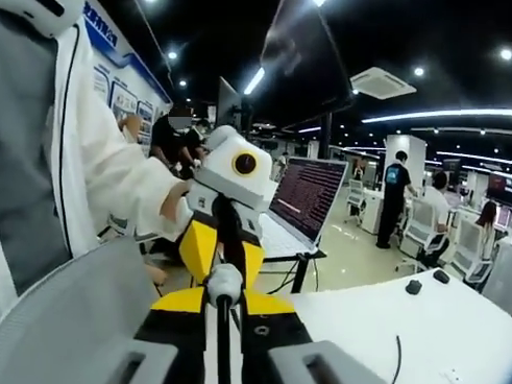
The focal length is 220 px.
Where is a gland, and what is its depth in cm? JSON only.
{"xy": [224, 283], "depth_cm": 11.7}
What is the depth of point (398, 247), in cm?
281.0
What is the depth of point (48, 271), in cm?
19.0
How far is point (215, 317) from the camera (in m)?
0.46
